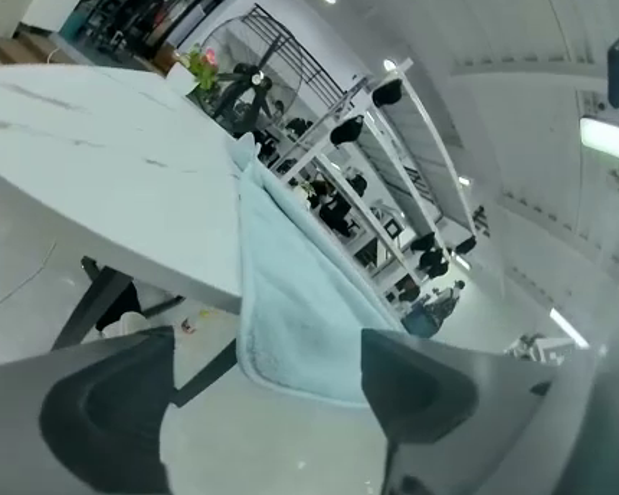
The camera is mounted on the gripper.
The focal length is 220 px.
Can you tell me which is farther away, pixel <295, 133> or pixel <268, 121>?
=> That's pixel <295, 133>.
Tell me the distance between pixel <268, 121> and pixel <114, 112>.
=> approx 155.4 cm
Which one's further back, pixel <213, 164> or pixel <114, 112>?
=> That's pixel <213, 164>.
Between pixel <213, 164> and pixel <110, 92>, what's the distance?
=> I'd say 15.6 cm.
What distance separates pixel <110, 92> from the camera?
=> Pixel <110, 92> sits about 13.4 cm away.
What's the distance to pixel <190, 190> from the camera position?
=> Estimated at 16.3 cm.
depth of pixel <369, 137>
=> It's roughly 159.4 cm from the lens.
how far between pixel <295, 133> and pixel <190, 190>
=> My estimate is 323.7 cm.
